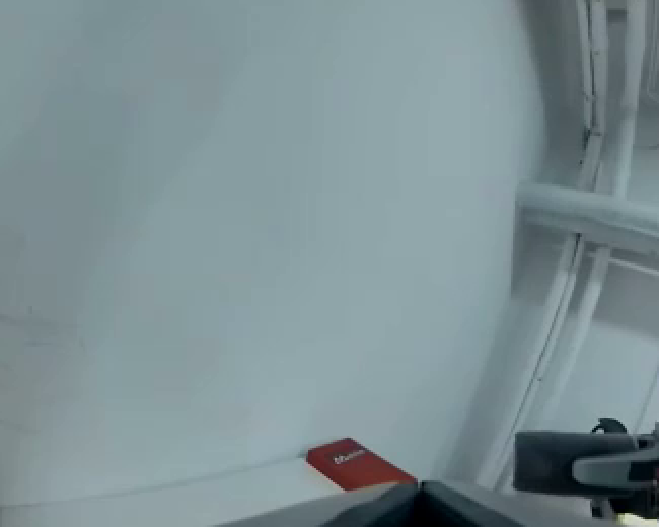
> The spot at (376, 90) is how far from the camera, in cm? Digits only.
67.8
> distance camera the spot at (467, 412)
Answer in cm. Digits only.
162.4
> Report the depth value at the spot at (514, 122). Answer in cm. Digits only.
122.5
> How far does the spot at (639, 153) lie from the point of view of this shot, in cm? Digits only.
123.1
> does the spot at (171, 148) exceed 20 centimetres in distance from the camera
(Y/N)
Y
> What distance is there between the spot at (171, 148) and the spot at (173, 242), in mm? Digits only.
134
